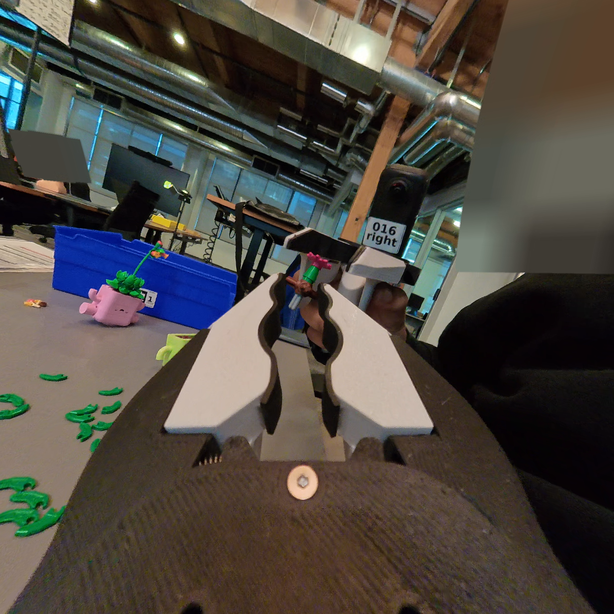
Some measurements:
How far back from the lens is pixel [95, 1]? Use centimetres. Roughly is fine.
360

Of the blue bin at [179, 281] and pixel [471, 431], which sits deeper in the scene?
blue bin at [179, 281]

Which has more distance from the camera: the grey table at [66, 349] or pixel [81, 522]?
grey table at [66, 349]

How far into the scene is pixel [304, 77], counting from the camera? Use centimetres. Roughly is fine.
335

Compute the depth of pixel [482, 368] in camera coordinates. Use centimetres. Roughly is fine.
28

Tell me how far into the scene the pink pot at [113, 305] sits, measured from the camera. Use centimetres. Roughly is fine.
36

